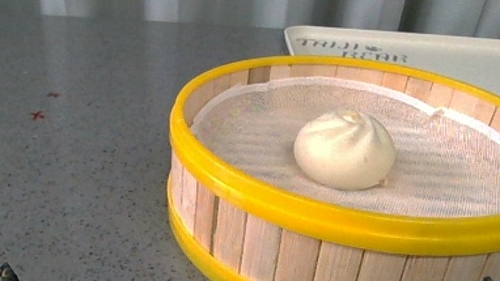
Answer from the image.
The bun sits 11.3 inches from the camera.
Edge to edge, the bun spans 2.2 inches.
From where the picture was taken, the basket is about 8.5 inches away.
